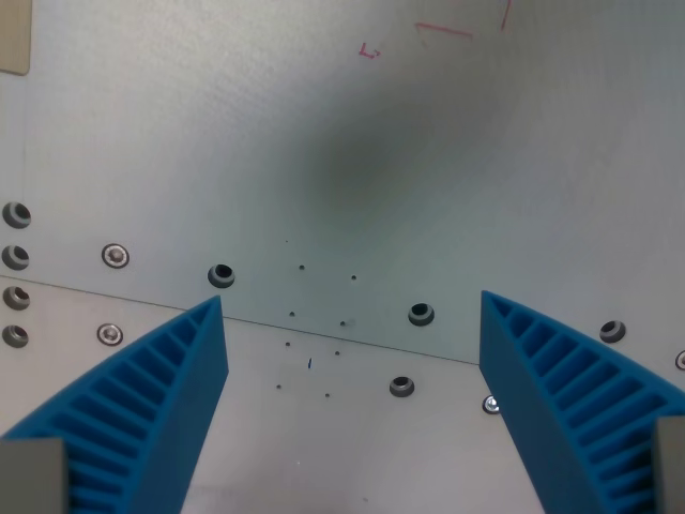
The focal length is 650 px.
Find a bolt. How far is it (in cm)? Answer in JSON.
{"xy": [116, 254], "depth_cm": 47.4}
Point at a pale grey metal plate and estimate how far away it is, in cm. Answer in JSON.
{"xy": [353, 139], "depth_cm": 43.7}
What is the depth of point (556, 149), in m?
0.442
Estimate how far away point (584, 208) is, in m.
0.462
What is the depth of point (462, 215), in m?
0.463
